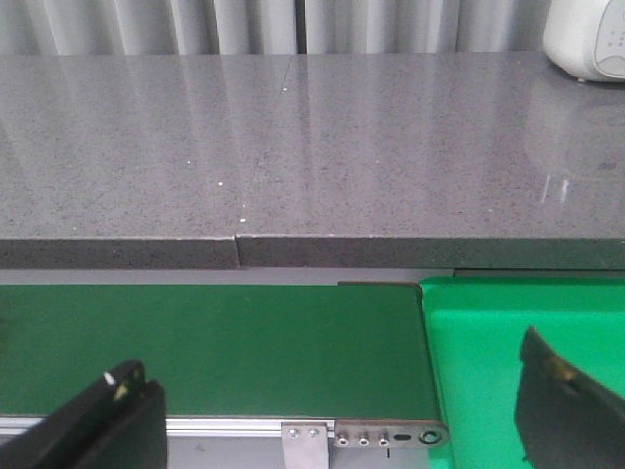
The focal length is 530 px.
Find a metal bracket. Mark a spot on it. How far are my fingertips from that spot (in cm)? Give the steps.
Where the fingertips would meet: at (339, 394), depth ≈ 11.7 cm
Metal bracket: at (305, 440), depth ≈ 39.4 cm
Ahead = object depth − fingertip depth = 39.4 − 11.7 = 27.7 cm
Right of the fingertips ≈ -1.8 cm
Down from the fingertips ≈ 10.9 cm
Total distance = √(ahead² + right² + down²) = √(27.7² + (-1.8)² + 10.9²) = 29.8 cm
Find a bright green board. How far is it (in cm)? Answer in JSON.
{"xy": [255, 352], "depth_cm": 43.8}
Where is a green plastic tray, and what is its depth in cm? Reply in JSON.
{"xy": [612, 326], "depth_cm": 55.4}
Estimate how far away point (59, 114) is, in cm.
80.1
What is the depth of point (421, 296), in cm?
49.1
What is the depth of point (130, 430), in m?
0.100
